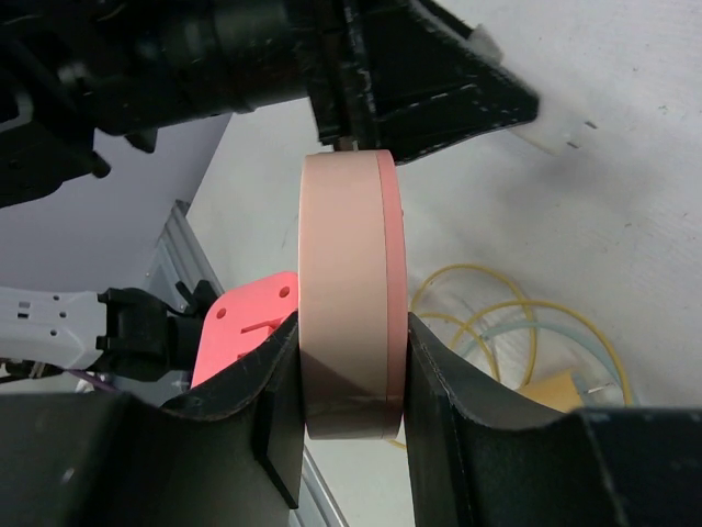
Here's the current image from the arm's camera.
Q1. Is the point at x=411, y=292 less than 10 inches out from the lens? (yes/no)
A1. no

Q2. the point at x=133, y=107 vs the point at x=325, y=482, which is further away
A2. point at x=325, y=482

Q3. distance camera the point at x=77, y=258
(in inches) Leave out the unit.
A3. 26.5

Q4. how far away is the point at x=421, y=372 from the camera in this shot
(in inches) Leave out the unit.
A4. 3.7

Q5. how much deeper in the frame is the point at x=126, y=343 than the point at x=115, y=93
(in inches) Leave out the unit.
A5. 9.2

